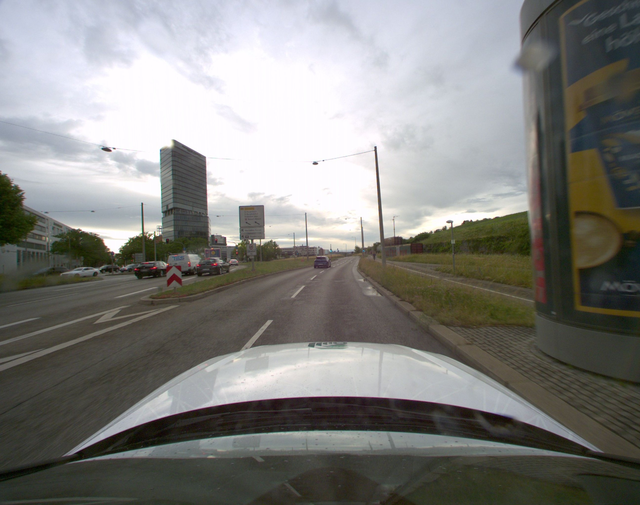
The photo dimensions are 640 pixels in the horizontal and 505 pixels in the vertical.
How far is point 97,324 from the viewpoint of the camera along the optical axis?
17.3 ft

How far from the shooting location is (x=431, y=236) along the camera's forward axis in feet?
192

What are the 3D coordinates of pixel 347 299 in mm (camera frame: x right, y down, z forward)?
(722, 1518, 7530)

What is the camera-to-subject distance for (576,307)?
2782 millimetres

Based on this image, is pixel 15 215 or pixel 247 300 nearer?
pixel 247 300

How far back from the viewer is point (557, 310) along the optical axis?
2.92 metres

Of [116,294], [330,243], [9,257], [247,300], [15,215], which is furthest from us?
[9,257]

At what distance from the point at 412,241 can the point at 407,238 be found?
6951 millimetres

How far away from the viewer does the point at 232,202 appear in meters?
19.8

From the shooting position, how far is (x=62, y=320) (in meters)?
5.82

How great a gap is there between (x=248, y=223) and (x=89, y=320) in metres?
15.2

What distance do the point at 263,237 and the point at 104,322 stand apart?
1507cm

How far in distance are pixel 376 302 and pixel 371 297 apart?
803 mm

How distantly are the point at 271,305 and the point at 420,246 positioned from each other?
48485 millimetres

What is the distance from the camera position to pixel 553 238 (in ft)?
9.71

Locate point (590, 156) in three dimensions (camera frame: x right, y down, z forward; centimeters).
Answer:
(294, -103, 265)

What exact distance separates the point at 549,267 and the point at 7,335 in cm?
945

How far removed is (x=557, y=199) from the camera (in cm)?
291

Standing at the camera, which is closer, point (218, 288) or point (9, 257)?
point (218, 288)

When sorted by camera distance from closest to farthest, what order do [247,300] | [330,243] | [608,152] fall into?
[608,152], [247,300], [330,243]

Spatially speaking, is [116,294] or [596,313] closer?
[596,313]

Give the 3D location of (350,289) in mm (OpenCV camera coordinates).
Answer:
(1086, 1543, 9862)

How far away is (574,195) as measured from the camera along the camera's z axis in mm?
2777
